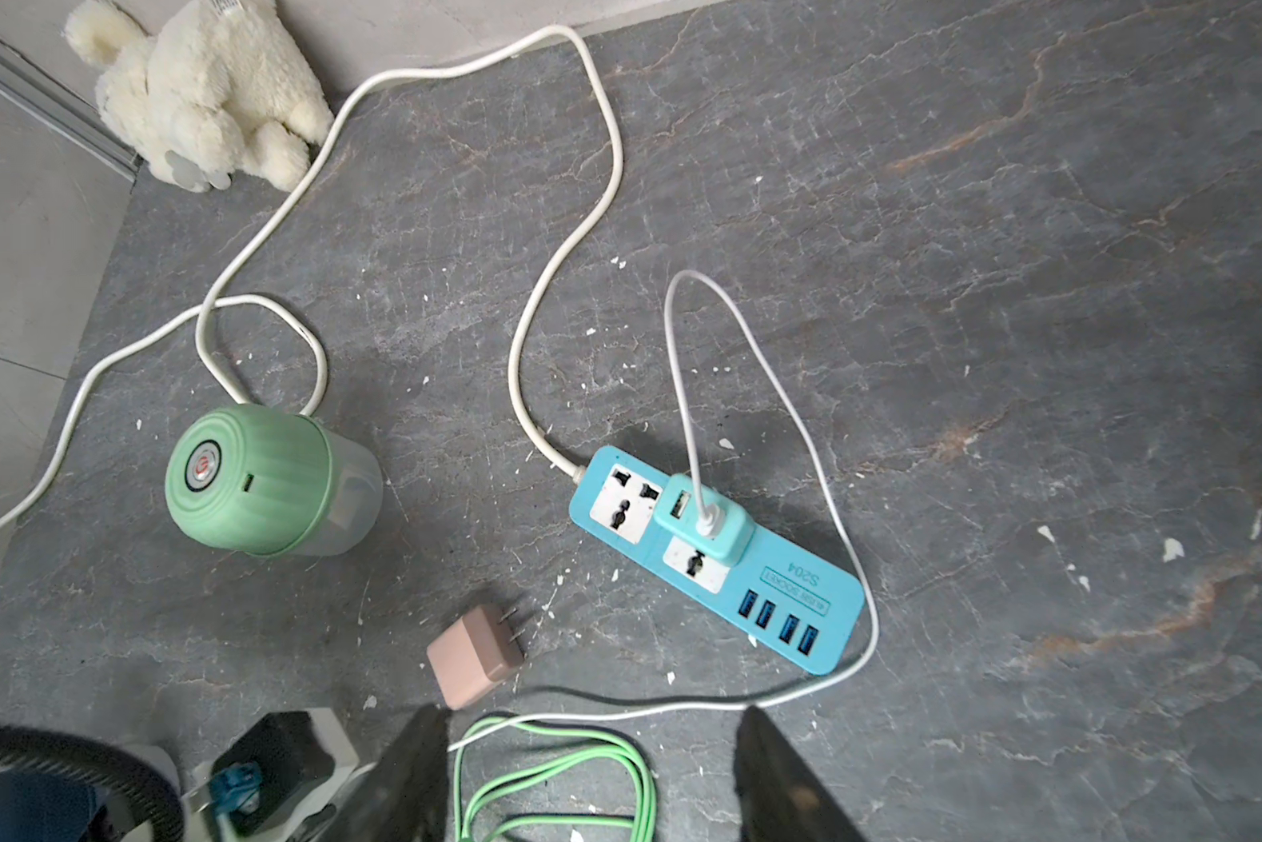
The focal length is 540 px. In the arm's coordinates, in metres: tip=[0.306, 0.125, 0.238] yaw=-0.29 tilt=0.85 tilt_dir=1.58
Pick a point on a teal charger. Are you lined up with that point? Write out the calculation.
Teal charger: at (714, 524)
Going straight down, the gripper lands at: (728, 660)
Gap right in the image ≈ 0.007 m (measured in the arm's xy plane; from this camera angle, the point appears left of the landing spot)
Gap up in the image ≈ 0.055 m
Image right, in the arm's axes = (cos(yaw), sin(yaw)) = (cos(-0.29), sin(-0.29)) = (0.958, -0.286)
Image up, in the arm's axes = (-sin(yaw), cos(yaw)) = (0.286, 0.958)
Move = gap right × image right + gap up × image up = 0.007 × (0.958, -0.286) + 0.055 × (0.286, 0.958) = (0.022, 0.051) m
Goal = tip + move = (0.306, 0.125) + (0.022, 0.051) = (0.328, 0.176) m
Distance to move = √(0.022² + 0.051²) = 0.056 m
Lined up (within 0.02 m)? 0.056 ≥ 0.02, so no
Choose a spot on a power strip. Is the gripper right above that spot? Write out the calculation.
Power strip: at (786, 600)
Going straight down, the gripper lands at: (728, 660)
Gap right in the image ≈ 0.034 m
Gap up in the image ≈ 0.029 m
Image right, in the arm's axes = (cos(yaw), sin(yaw)) = (cos(-0.29), sin(-0.29)) = (0.958, -0.286)
Image up, in the arm's axes = (-sin(yaw), cos(yaw)) = (0.286, 0.958)
Move = gap right × image right + gap up × image up = 0.034 × (0.958, -0.286) + 0.029 × (0.286, 0.958) = (0.041, 0.018) m
Goal = tip + move = (0.306, 0.125) + (0.041, 0.018) = (0.347, 0.143) m
Distance to move = √(0.041² + 0.018²) = 0.045 m
Lined up (within 0.02 m)? 0.045 ≥ 0.02, so no
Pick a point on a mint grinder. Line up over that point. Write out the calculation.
Mint grinder: at (247, 482)
Going straight down, the gripper lands at: (728, 660)
Gap right in the image ≈ -0.247 m
Gap up in the image ≈ 0.086 m
Image right, in the arm's axes = (cos(yaw), sin(yaw)) = (cos(-0.29), sin(-0.29)) = (0.958, -0.286)
Image up, in the arm's axes = (-sin(yaw), cos(yaw)) = (0.286, 0.958)
Move = gap right × image right + gap up × image up = -0.247 × (0.958, -0.286) + 0.086 × (0.286, 0.958) = (-0.212, 0.153) m
Goal = tip + move = (0.306, 0.125) + (-0.212, 0.153) = (0.094, 0.278) m
Distance to move = √((-0.212)² + 0.153²) = 0.261 m
Lined up already (within 0.02 m)? 0.261 ≥ 0.02, so no
